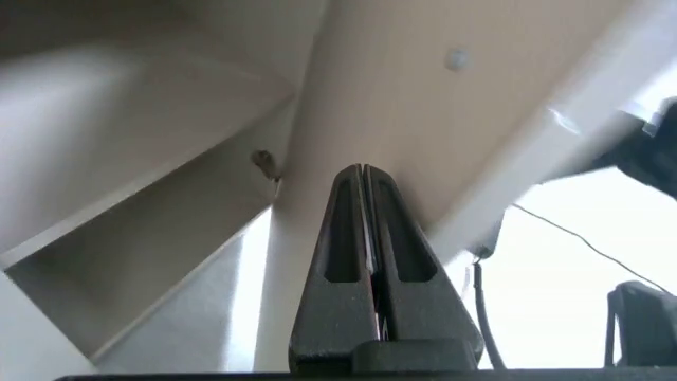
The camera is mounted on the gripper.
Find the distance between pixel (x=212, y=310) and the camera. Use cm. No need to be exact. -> 68 cm
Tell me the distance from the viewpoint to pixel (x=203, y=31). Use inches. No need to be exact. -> 20 in
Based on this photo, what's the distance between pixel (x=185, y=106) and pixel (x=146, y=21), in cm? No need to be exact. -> 17 cm
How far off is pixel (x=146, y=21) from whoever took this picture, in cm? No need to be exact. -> 47 cm
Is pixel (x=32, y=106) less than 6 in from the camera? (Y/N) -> N
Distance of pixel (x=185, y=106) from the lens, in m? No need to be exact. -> 0.41 m
